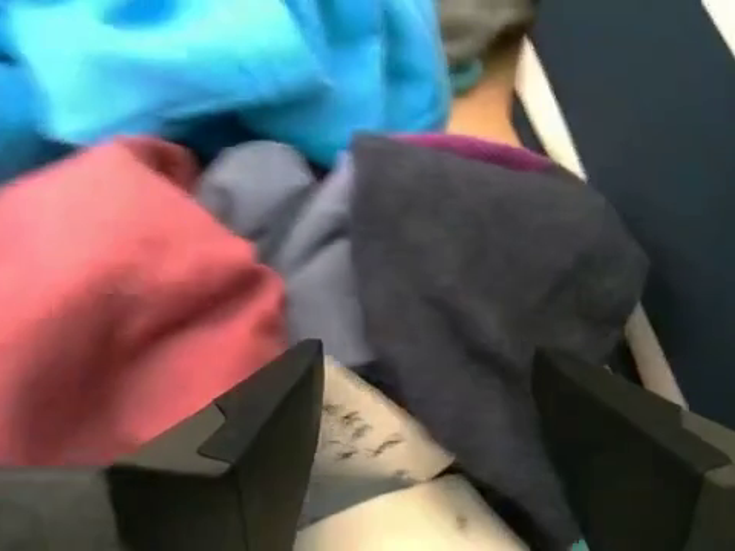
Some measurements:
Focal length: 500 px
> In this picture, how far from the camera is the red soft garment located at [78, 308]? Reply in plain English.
Around 8.5cm.
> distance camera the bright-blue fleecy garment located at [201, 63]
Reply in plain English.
12.0cm.
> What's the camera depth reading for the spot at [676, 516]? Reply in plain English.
6.1cm or so.
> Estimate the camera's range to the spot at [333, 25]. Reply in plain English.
Approximately 13.6cm.
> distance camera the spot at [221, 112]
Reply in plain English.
I'd say 13.0cm.
